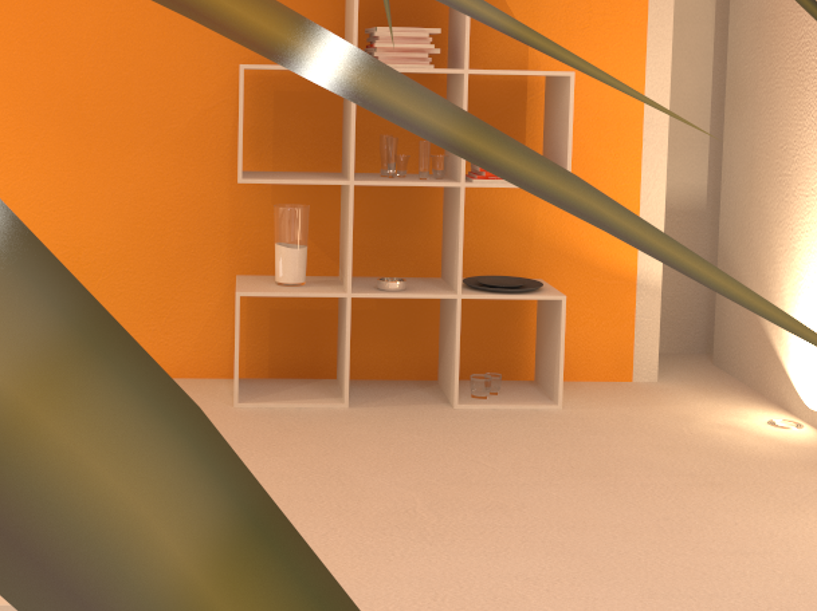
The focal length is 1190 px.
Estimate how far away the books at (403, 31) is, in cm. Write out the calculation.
Edges: (365, 32), (441, 30)
True span ≈ 27.5 cm
Apparent span = √((441 − 365)² + (32 − 30)²) = 76 px
Depth = focal length × true span / apparent span = 1190 × 27.5 / 76 = 430.6 cm
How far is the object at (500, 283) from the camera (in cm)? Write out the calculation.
Edges: (478, 283), (531, 285)
True span ≈ 19.8 cm
Apparent span = √((531 − 478)² + (285 − 283)²) = 53 px
Depth = focal length × true span / apparent span = 1190 × 19.8 / 53 = 444.6 cm
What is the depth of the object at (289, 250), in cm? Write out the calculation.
Edges: (291, 205), (291, 285)
True span ≈ 29.3 cm
Apparent span = 285 − 205 = 80 px
Depth = focal length × true span / apparent span = 1190 × 29.3 / 80 = 435.8 cm
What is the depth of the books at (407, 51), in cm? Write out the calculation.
Edges: (367, 51), (440, 50)
True span ≈ 26.4 cm
Apparent span = √((440 − 367)² + (51 − 50)²) = 73 px
Depth = focal length × true span / apparent span = 1190 × 26.4 / 73 = 430.4 cm
